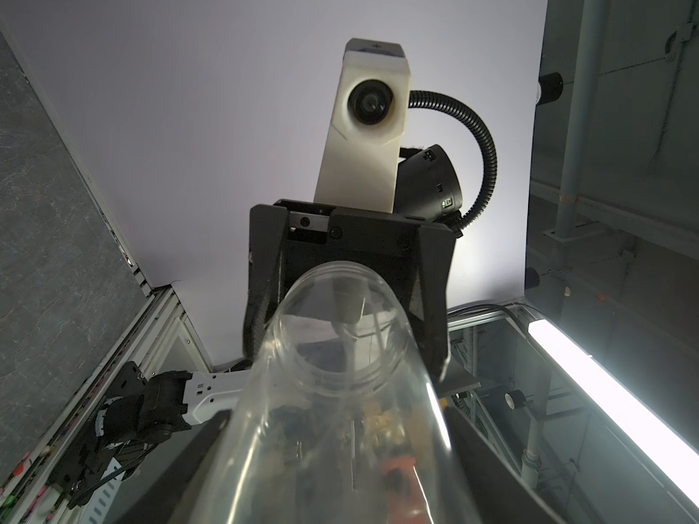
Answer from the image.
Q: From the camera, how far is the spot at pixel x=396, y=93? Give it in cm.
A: ~12.8 cm
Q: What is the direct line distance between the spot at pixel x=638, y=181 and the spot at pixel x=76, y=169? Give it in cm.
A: ~275.8 cm
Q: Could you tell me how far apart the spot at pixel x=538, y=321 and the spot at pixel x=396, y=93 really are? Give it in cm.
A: ~77.3 cm
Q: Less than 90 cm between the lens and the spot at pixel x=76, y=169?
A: yep
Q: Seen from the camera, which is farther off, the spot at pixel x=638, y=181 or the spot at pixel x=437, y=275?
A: the spot at pixel x=638, y=181
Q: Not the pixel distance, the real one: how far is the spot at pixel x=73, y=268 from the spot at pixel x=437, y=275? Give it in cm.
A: ~56.9 cm
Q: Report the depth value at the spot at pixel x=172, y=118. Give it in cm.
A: ~53.9 cm
